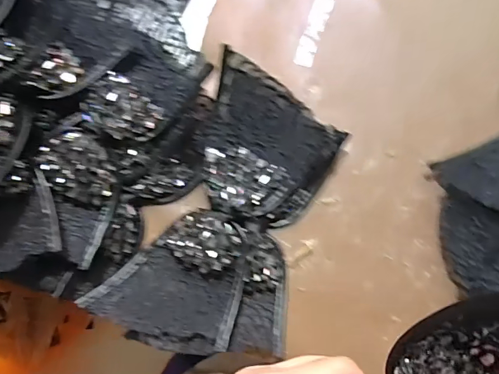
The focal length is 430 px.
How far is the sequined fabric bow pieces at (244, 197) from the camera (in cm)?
30.6
